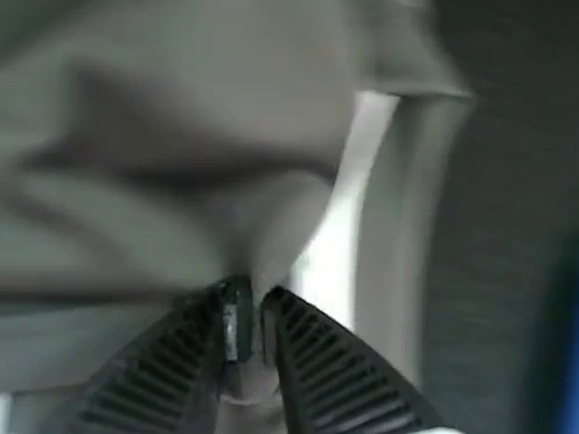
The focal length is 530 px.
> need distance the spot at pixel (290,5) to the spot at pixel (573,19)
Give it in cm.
7.9
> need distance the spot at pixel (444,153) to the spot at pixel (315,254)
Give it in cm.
4.4
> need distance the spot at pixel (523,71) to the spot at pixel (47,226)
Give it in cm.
12.9
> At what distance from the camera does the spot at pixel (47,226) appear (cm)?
12.4
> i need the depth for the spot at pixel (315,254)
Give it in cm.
13.3
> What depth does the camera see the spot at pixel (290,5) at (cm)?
12.9
